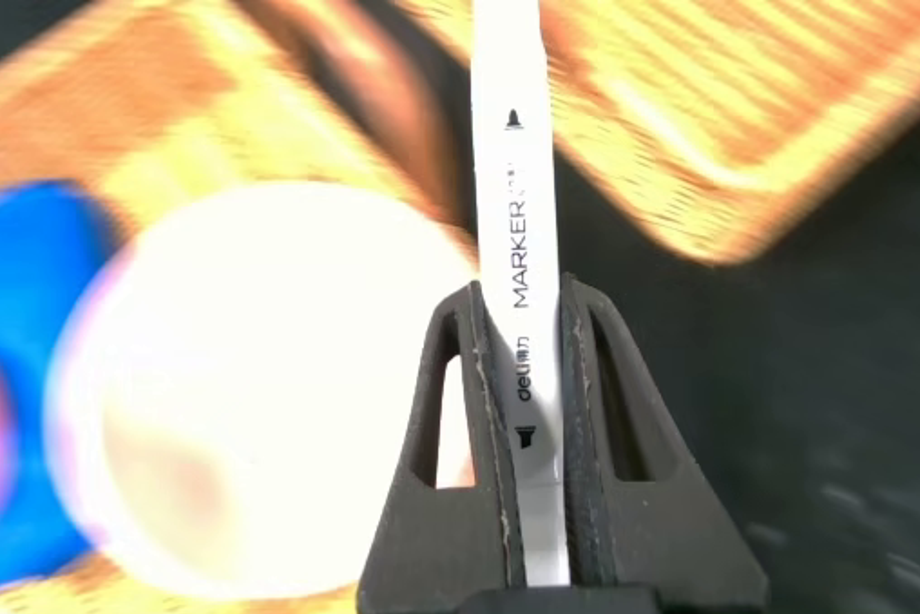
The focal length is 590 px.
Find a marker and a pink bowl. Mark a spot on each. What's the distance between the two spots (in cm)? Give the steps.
Marker: at (518, 308), depth: about 10.7 cm
Pink bowl: at (265, 399), depth: about 26.4 cm
Difference in the image plane: about 10.8 cm
Depth difference = 26.4 - 10.7 = 15.7 cm
Total distance = sqrt(difference in the image plane^2 + depth difference^2) = sqrt(10.8^2 + 15.7^2) = 19.1 cm
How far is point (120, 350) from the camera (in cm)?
21.9
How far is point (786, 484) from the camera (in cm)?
25.0
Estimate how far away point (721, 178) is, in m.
0.248
